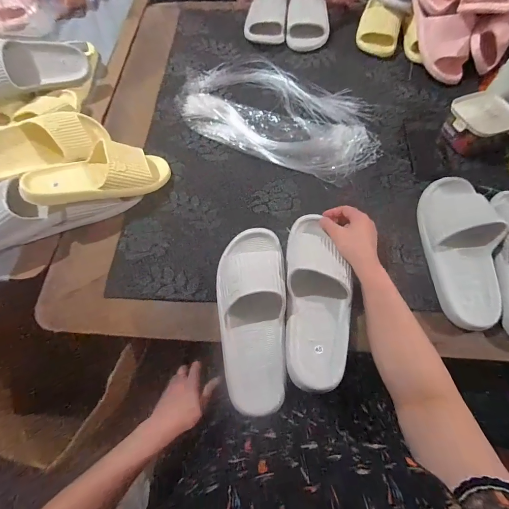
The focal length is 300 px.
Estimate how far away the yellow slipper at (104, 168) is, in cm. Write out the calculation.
Edge pixels: (19, 179), (167, 162)
Physical span across the line of sight ≈ 27.6 cm
Span in the image = √((167 - 19)² + (179 - 162)²) = 149 px
Depth = focal length · physical span / span in the image = 300 · 27.6 / 149 = 55.6 cm
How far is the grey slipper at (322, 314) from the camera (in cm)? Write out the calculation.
Edge pixels: (318, 214), (318, 392)
Physical span across the line of sight ≈ 28.3 cm
Span in the image = 392 - 214 = 178 px
Depth = focal length · physical span / span in the image = 300 · 28.3 / 178 = 47.7 cm
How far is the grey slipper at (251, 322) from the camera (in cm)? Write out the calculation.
Edge pixels: (251, 228), (250, 415)
Physical span across the line of sight ≈ 29.5 cm
Span in the image = √((251 - 250)² + (415 - 228)²) = 187 px
Depth = focal length · physical span / span in the image = 300 · 29.5 / 187 = 47.3 cm
